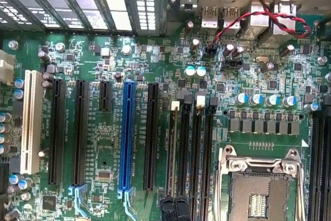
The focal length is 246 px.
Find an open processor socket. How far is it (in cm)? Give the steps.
Location: (260, 200)
Endpoints: (214, 193), (303, 198)
Apparent size = √((303 - 214)² + (198 - 193)²) = 89 px
Actual size ≈ 7.8 cm
Depth = focal length · actual size / apparent size = 246 · 7.8 / 89 = 21.6 cm
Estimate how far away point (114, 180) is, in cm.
21.4
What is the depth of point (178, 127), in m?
0.211
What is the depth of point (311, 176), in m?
0.210
